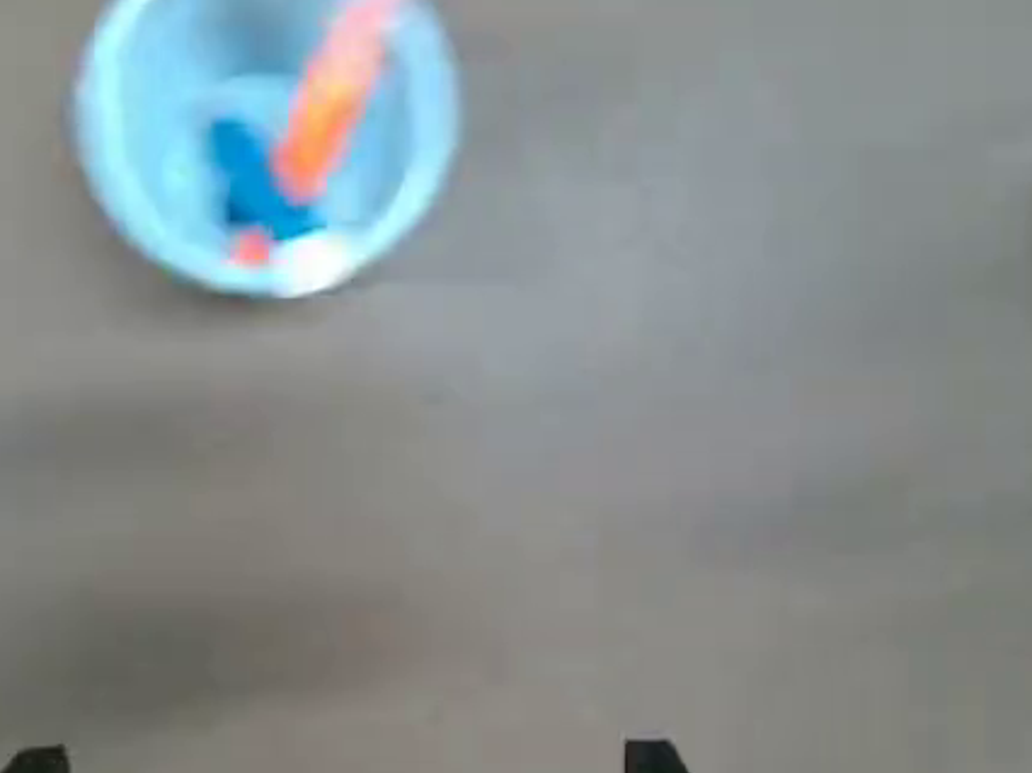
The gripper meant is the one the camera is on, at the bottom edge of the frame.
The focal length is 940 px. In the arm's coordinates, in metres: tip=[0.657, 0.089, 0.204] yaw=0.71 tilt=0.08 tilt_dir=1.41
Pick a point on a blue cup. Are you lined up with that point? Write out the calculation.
Blue cup: at (214, 37)
Where the gripper would land: (354, 533)
Gap right in the image ≈ -0.039 m
Gap up in the image ≈ 0.157 m
Image right, in the arm's axes = (cos(yaw), sin(yaw)) = (cos(0.71), sin(0.71)) = (0.758, 0.652)
Image up, in the arm's axes = (-sin(yaw), cos(yaw)) = (-0.652, 0.758)
Move = gap right × image right + gap up × image up = -0.039 × (0.758, 0.652) + 0.157 × (-0.652, 0.758) = (-0.132, 0.094) m
Goal = tip + move = (0.657, 0.089) + (-0.132, 0.094) = (0.525, 0.183) m
Distance to move = √((-0.132)² + 0.094²) = 0.162 m
Lined up (within 0.02 m)? 0.162 ≥ 0.02, so no
